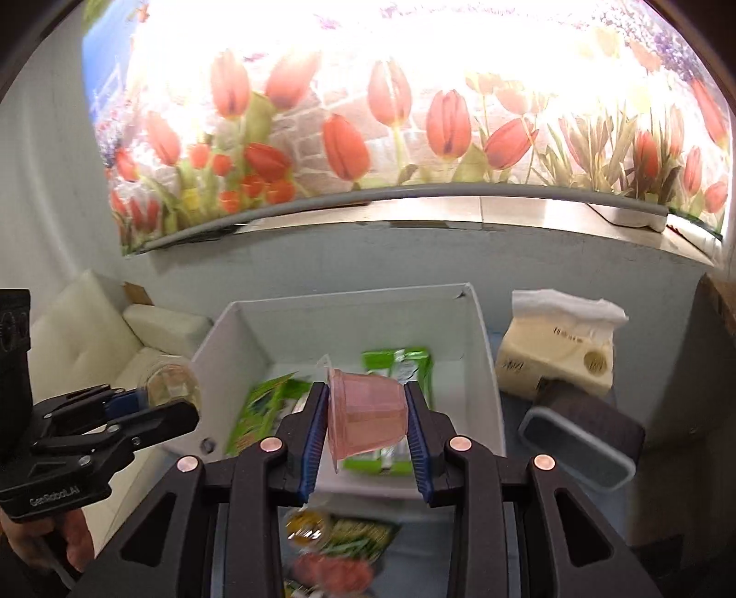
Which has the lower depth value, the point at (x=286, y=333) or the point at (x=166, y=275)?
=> the point at (x=286, y=333)
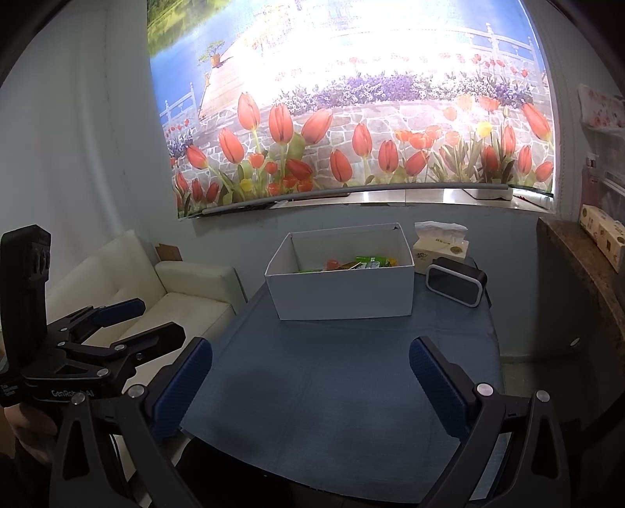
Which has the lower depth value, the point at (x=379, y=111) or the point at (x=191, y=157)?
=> the point at (x=379, y=111)
